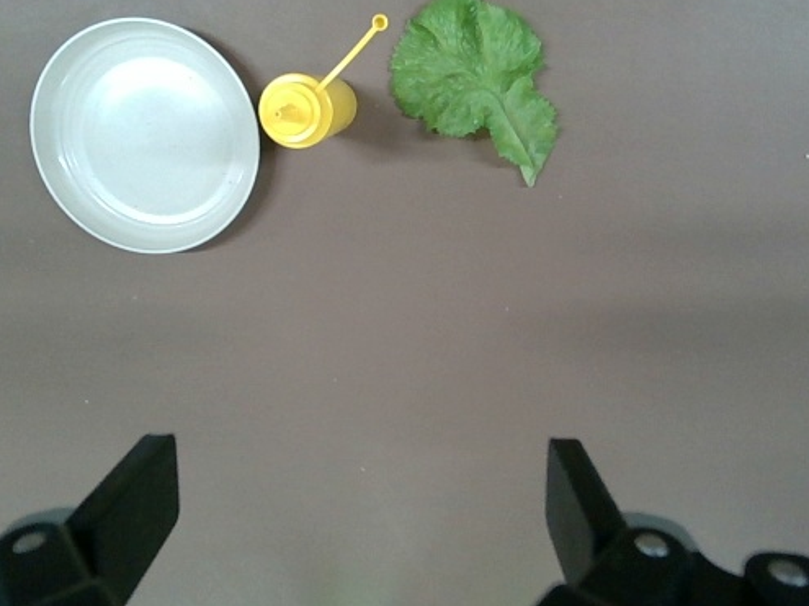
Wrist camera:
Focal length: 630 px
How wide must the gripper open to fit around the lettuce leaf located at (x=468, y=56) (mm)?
142 millimetres

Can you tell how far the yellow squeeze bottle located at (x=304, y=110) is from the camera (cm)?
39.0 centimetres

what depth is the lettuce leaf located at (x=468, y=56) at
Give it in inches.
20.2 inches

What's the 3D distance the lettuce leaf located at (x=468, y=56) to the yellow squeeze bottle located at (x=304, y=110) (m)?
0.179 metres

